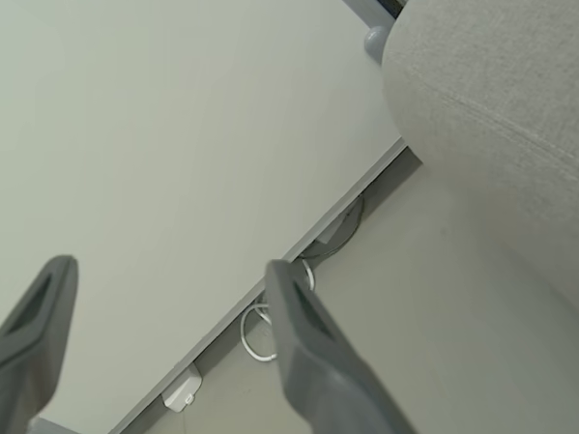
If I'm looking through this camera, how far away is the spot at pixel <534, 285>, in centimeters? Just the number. 61.2
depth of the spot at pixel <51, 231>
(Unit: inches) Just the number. 27.9
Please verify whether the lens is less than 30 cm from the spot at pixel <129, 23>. Nope
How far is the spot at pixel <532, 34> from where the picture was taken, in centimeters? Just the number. 30.0
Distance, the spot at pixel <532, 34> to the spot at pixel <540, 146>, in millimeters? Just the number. 69
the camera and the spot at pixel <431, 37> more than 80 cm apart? Nope
